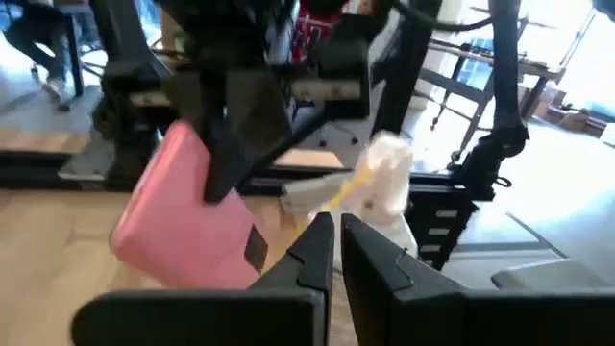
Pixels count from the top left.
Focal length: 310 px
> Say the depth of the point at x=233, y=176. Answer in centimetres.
18.7 cm
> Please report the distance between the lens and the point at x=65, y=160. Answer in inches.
17.6 in
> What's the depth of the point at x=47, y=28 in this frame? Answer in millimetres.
2642 mm
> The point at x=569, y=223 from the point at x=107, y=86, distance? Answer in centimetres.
323.4 cm
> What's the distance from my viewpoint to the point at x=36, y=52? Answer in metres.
2.695 m
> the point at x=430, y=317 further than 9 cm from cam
Nope
